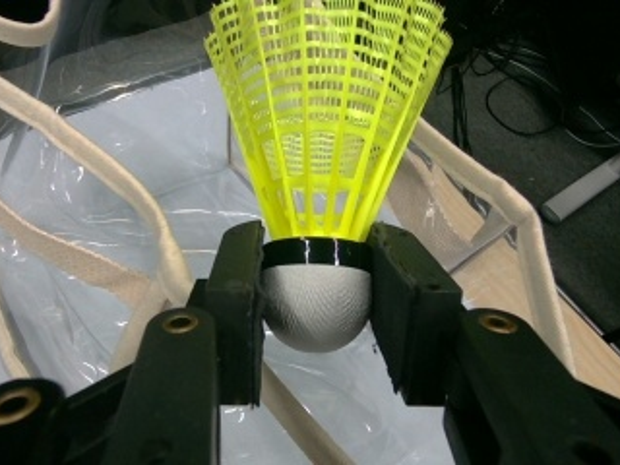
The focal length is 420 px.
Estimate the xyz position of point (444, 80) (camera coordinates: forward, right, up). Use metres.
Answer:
(1.539, 0.477, 0.545)

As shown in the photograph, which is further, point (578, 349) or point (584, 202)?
point (584, 202)

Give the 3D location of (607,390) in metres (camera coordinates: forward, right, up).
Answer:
(0.376, 0.253, -0.135)

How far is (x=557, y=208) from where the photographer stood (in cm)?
128.9

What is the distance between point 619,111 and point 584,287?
2.607 feet

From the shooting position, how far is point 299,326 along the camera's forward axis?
0.09 metres

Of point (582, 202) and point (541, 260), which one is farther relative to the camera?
point (582, 202)

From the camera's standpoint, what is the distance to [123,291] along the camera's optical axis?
0.527 ft

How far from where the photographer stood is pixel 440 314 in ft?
0.24

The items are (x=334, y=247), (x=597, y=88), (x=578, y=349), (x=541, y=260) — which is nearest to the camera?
(x=334, y=247)

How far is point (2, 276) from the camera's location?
29.1 centimetres

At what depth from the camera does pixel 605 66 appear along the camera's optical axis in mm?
1513

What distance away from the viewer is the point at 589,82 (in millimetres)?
1579

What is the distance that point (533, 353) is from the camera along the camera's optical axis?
0.213 ft

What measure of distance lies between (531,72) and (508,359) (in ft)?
6.17

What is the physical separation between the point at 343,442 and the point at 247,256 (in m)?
0.25

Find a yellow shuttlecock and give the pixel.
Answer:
[326, 124]

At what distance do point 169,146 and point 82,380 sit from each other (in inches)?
8.28
